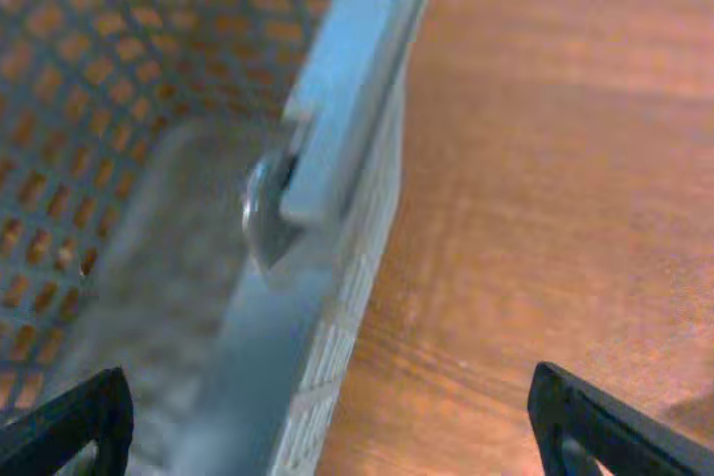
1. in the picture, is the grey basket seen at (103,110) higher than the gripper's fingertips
Yes.
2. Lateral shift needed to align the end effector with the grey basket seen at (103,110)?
I need to move sideways to line up with the grey basket seen at (103,110), and the move is 17.9 cm to the left.
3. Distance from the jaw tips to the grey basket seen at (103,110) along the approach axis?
In the gripper's forward direction, the gap from the tips to the grey basket seen at (103,110) measures 27.2 cm.
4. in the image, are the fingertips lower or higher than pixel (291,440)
The fingertips are higher in the image.
